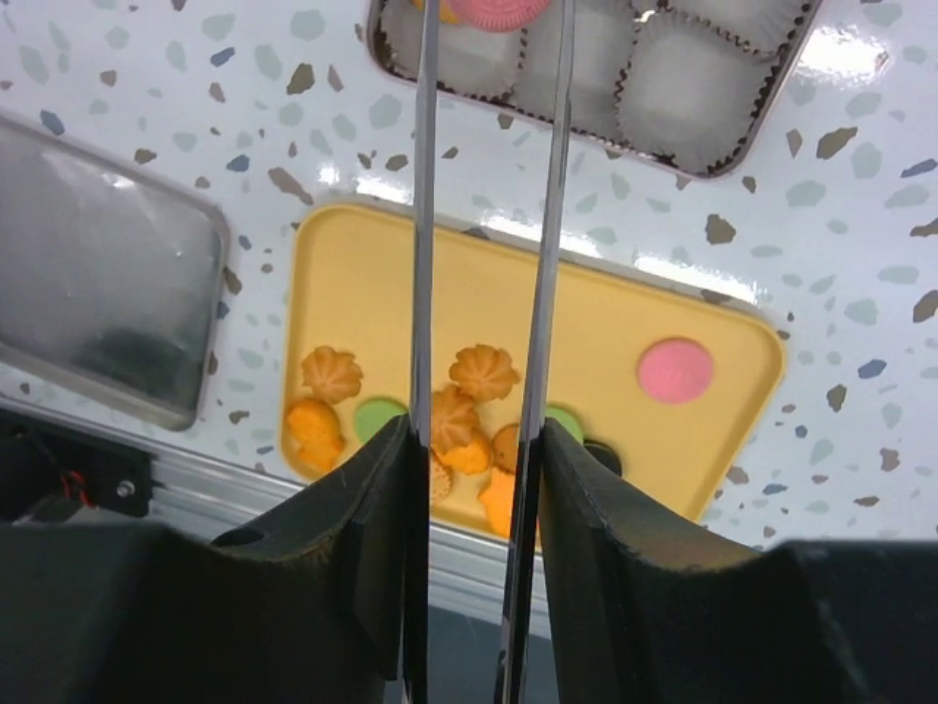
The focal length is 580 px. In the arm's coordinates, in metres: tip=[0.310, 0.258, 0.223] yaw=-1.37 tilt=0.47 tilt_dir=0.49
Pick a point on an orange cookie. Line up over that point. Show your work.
Orange cookie: at (333, 374)
Spot straight below the gripper: (530, 241)
Offset right in the image ≈ -0.130 m
Offset up in the image ≈ -0.094 m
Image right, in the arm's axes = (cos(yaw), sin(yaw)) = (cos(-1.37), sin(-1.37)) = (0.199, -0.980)
Image up, in the arm's axes = (-sin(yaw), cos(yaw)) = (0.980, 0.199)
Move = offset right × image right + offset up × image up = -0.130 × (0.199, -0.980) + (-0.094) × (0.980, 0.199) = (-0.118, 0.109) m
Goal = tip + move = (0.310, 0.258) + (-0.118, 0.109) = (0.192, 0.367) m
Distance to move = √((-0.118)² + 0.109²) = 0.161 m
Lined up before the move (within 0.02 m)? 0.161 ≥ 0.02, so no
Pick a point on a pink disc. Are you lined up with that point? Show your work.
Pink disc: at (676, 367)
Spot straight below the gripper: (530, 241)
Offset right in the image ≈ 0.094 m
Offset up in the image ≈ -0.074 m
Image right, in the arm's axes = (cos(yaw), sin(yaw)) = (cos(-1.37), sin(-1.37)) = (0.199, -0.980)
Image up, in the arm's axes = (-sin(yaw), cos(yaw)) = (0.980, 0.199)
Move = offset right × image right + offset up × image up = 0.094 × (0.199, -0.980) + (-0.074) × (0.980, 0.199) = (-0.054, -0.107) m
Goal = tip + move = (0.310, 0.258) + (-0.054, -0.107) = (0.256, 0.151) m
Distance to move = √((-0.054)² + (-0.107)²) = 0.120 m
Lined up (within 0.02 m)? 0.120 ≥ 0.02, so no
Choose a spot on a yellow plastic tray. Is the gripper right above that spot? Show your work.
Yellow plastic tray: at (353, 260)
Spot straight below the gripper: (530, 241)
Offset right in the image ≈ -0.110 m
Offset up in the image ≈ -0.015 m
Image right, in the arm's axes = (cos(yaw), sin(yaw)) = (cos(-1.37), sin(-1.37)) = (0.199, -0.980)
Image up, in the arm's axes = (-sin(yaw), cos(yaw)) = (0.980, 0.199)
Move = offset right × image right + offset up × image up = -0.110 × (0.199, -0.980) + (-0.015) × (0.980, 0.199) = (-0.037, 0.105) m
Goal = tip + move = (0.310, 0.258) + (-0.037, 0.105) = (0.273, 0.363) m
Distance to move = √((-0.037)² + 0.105²) = 0.111 m
Lined up (within 0.02 m)? 0.111 ≥ 0.02, so no
